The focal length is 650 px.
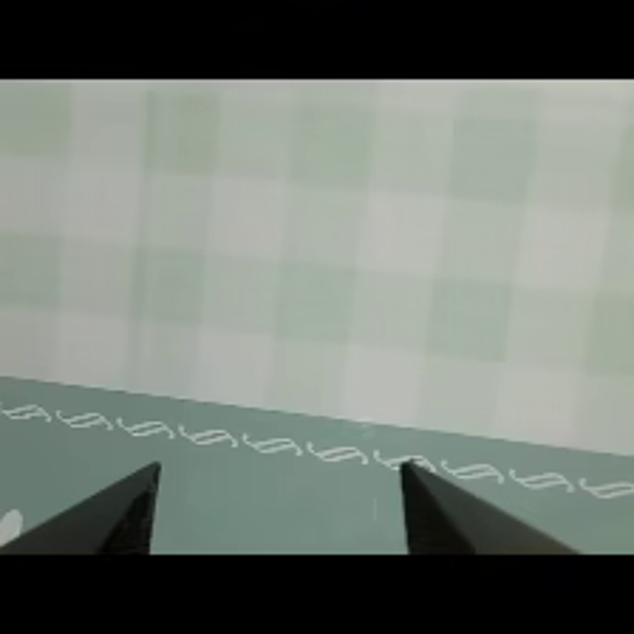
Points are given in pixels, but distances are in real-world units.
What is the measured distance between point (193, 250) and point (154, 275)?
0.084ft

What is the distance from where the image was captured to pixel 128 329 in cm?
35.2

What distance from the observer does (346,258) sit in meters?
0.337

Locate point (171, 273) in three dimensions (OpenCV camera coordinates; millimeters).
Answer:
(-56, -43, 347)

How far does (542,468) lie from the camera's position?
1.110 feet

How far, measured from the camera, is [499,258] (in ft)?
1.082

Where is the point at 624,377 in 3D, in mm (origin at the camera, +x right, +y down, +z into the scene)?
(177, 12, 330)

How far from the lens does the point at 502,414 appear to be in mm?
338

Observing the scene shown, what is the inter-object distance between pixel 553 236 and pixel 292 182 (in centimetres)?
13.4

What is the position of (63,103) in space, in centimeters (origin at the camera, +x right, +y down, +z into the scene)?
(-11.2, -13.2, 34.4)

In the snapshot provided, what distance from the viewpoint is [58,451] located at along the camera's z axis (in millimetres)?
362

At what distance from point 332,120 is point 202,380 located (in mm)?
152

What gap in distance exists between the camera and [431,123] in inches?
12.85

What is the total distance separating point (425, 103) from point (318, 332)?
12.7 cm

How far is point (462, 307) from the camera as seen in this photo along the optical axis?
0.334 m

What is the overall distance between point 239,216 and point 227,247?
0.017m

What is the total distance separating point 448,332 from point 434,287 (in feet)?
0.081

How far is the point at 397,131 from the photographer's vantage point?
32.8 cm
